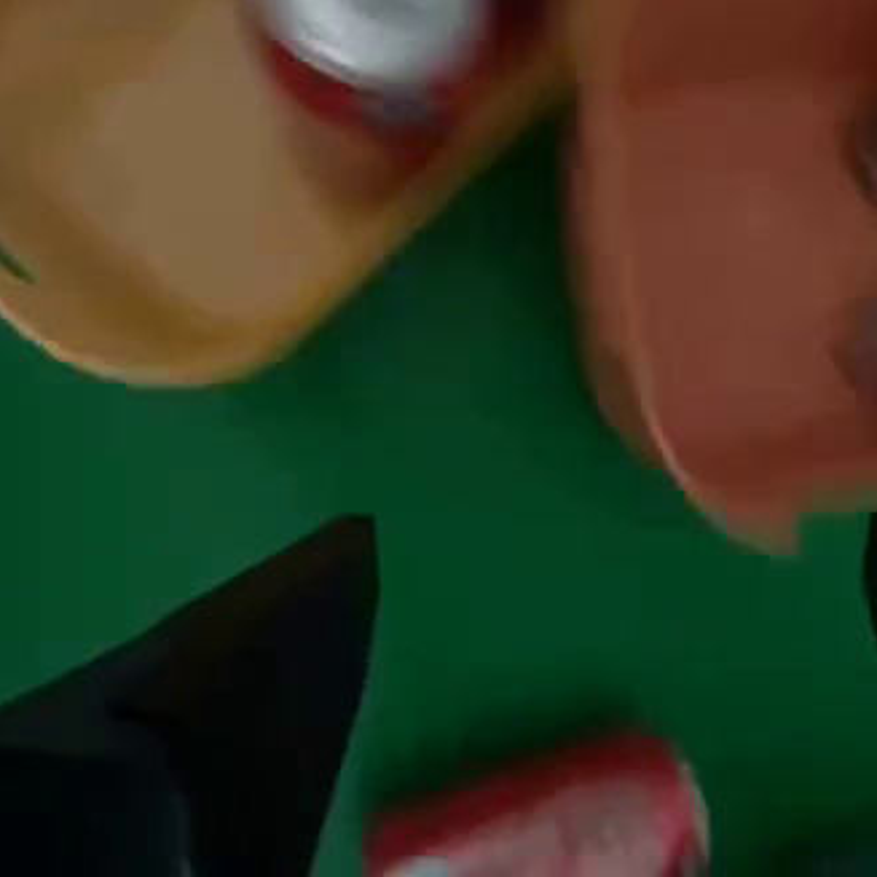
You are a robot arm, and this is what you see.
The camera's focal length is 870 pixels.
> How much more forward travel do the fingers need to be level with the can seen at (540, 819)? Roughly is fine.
0.13 m
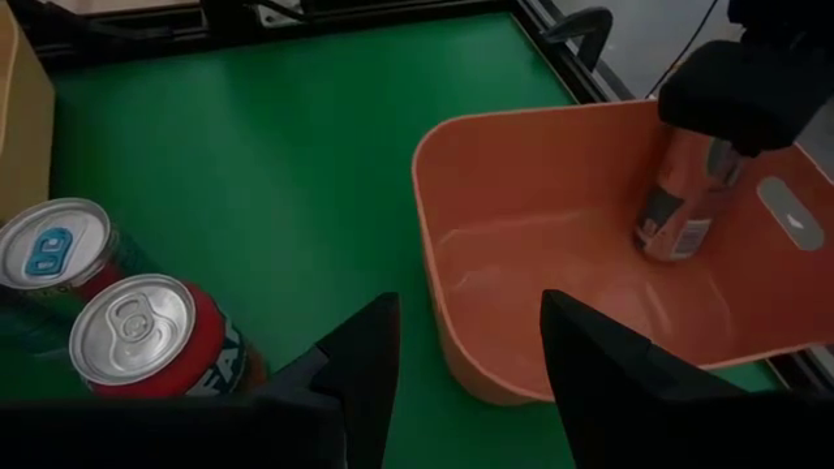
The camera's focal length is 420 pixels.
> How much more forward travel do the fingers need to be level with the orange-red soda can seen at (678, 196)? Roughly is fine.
0.21 m
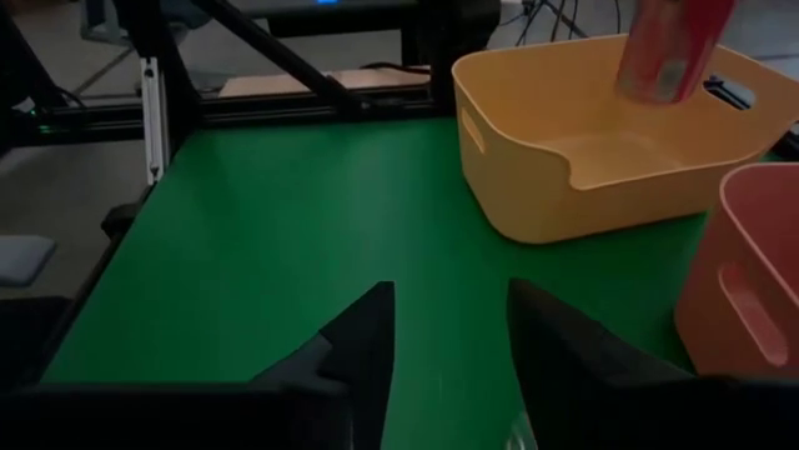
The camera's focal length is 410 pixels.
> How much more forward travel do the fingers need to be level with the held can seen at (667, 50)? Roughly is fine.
0.27 m
